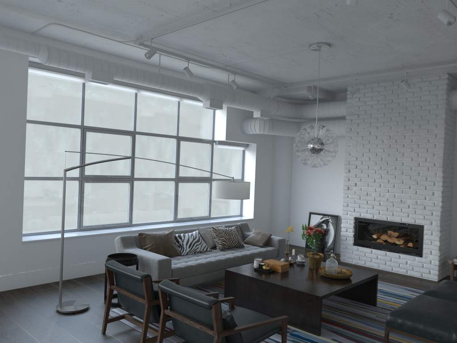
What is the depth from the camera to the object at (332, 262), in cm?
473.8
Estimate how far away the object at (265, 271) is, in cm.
477.1
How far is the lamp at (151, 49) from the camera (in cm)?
477.4
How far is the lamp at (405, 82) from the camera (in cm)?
586.0
